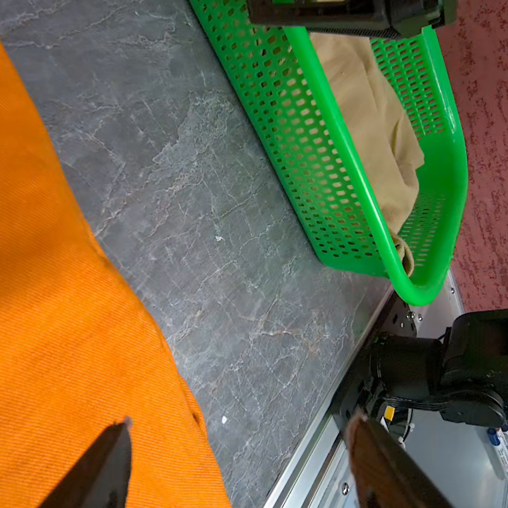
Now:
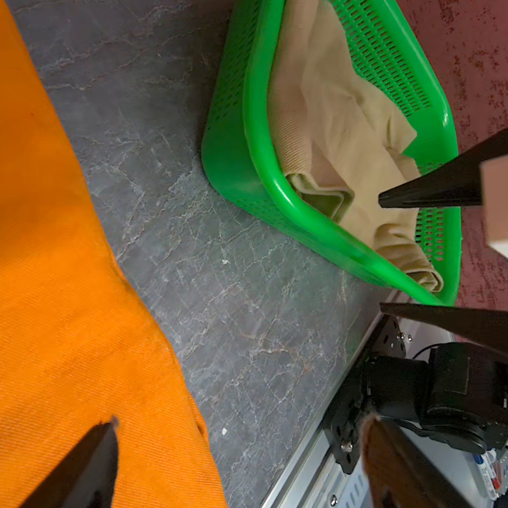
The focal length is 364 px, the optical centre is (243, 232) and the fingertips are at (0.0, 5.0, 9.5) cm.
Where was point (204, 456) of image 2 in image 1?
[200, 447]
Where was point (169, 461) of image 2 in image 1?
[160, 454]
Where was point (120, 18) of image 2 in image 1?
out of view
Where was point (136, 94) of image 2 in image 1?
[111, 55]
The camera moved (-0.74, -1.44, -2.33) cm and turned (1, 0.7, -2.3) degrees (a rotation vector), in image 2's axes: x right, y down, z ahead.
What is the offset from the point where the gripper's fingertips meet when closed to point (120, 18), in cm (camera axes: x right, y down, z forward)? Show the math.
Match in image 1: out of view, so can't triangulate
Depth ≈ 25.9 cm
Right of the camera ≈ -8.8 cm
Down from the camera ≈ -14.3 cm
From the fingertips = (right, down, depth) − fingertips = (-8.8, -14.3, 25.9) − (0.0, 5.0, 9.5) = (-8.8, -19.3, 16.4) cm
Is that point where the fingertips would close? no
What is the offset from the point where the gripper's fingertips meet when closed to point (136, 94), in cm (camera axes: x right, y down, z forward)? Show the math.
Match in image 1: (111, 55)
Lens distortion: small
Corrected for the turn = (111, 55) rotated by (-1, -0.7, 2.3) degrees = (114, 57)
Parallax in y = 57 − 94 = -37 px
Pixels from centre = 57 − 232 = -175 px
Depth = (focal length × move down − pixels from centre × move ahead) ÷ parallax = (364 × (-1.44) − (-175) × (-2.33)) ÷ (-37) = (-524.16 − 407.75) ÷ (-37) = -931.91 ÷ (-37) = 25.2 cm
Right of the camera ≈ -7.4 cm
Down from the camera ≈ -8.9 cm
From the fingertips = (right, down, depth) − fingertips = (-7.4, -8.9, 25.2) − (0.0, 5.0, 9.5) = (-7.4, -13.9, 15.7) cm
Is that point where the fingertips would close? no
